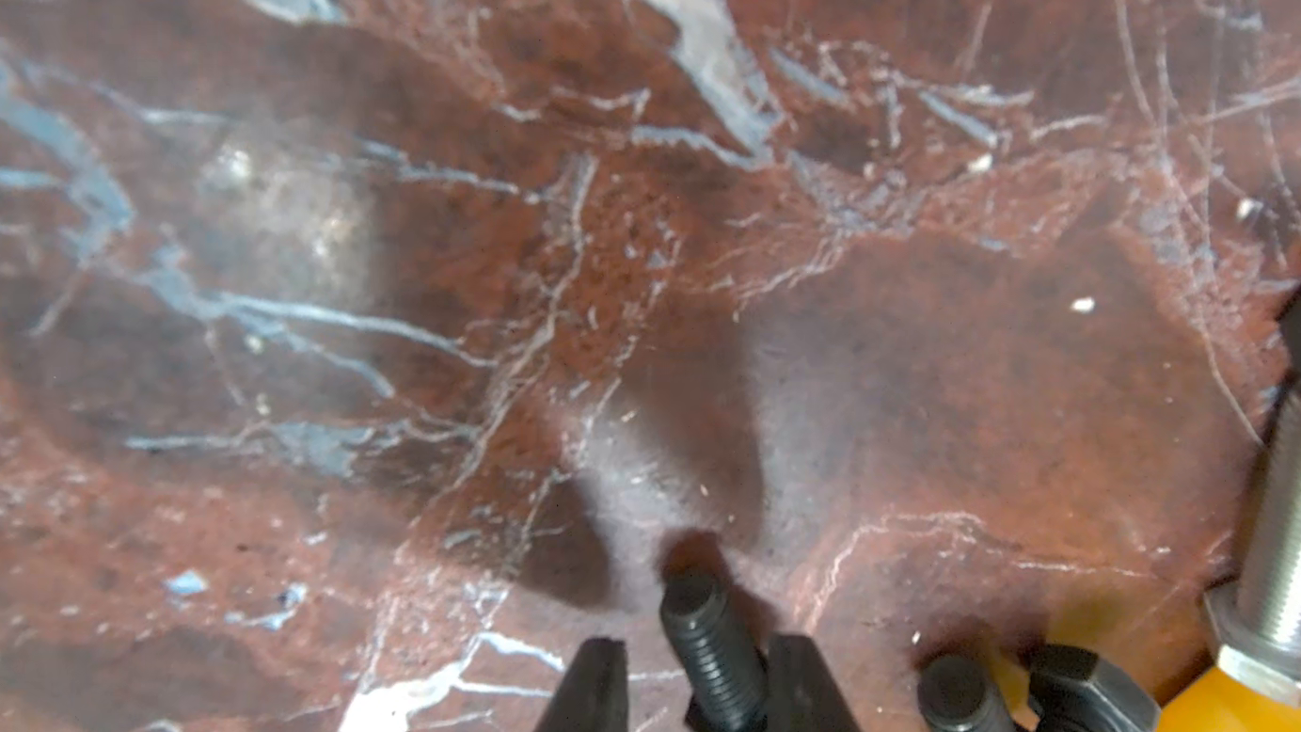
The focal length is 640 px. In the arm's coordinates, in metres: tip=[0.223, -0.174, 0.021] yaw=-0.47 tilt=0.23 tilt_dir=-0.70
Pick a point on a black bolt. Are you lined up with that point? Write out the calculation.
Black bolt: at (716, 669)
Spot straight below the gripper: (693, 654)
Gap right in the image: about 0.004 m
Gap up in the image: about -0.003 m
Image right, in the arm's axes = (cos(yaw), sin(yaw)) = (cos(-0.47), sin(-0.47)) = (0.892, -0.453)
Image up, in the arm's axes = (-sin(yaw), cos(yaw)) = (0.453, 0.892)
Move = gap right * image right + gap up * image up = 0.004 * (0.892, -0.453) + (-0.003) * (0.453, 0.892) = (0.002, -0.004) m
New position = tip + move = (0.223, -0.174) + (0.002, -0.004) = (0.225, -0.178) m
Distance to move = sqrt(0.002^2 + (-0.004)^2) = 0.004 m
Lined up (within 0.02 m)? 0.004 < 0.02, so yes
